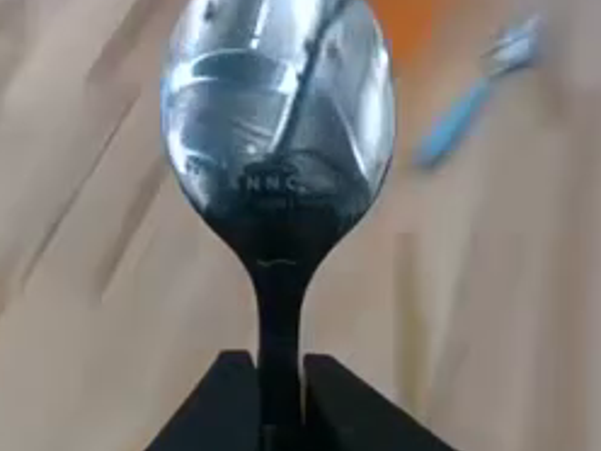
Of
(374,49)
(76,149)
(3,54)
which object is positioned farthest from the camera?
(3,54)

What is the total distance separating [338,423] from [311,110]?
0.133 feet

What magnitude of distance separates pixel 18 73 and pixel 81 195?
122 millimetres

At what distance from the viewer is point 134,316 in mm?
408

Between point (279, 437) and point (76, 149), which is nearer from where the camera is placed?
point (279, 437)

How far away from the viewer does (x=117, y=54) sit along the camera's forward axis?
53.9 centimetres

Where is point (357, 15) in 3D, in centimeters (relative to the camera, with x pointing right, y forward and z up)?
(0.7, 10.9, 2.8)

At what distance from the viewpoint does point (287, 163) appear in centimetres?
10.0

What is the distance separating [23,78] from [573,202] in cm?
35.9

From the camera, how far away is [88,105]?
1.658ft

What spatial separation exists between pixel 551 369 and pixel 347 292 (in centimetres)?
10.9

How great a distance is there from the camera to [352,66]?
0.348 feet

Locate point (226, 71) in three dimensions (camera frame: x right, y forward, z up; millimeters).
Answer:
(-10, 102, 20)

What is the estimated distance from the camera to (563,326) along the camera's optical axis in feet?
1.406

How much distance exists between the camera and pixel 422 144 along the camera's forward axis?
19.77 inches

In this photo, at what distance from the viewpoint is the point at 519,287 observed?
1.452 ft

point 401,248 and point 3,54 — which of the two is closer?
point 401,248

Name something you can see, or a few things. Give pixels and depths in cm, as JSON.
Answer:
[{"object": "blue-handled spoon", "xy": [277, 81], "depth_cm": 10.2}]
